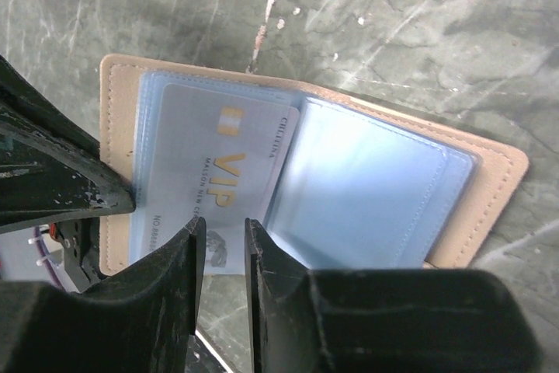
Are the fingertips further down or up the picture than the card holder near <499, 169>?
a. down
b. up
a.
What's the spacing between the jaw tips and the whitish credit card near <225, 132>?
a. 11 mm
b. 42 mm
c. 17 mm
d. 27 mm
b.
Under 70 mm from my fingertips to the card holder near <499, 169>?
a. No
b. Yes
a.
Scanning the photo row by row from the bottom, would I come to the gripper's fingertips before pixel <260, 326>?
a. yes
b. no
b.
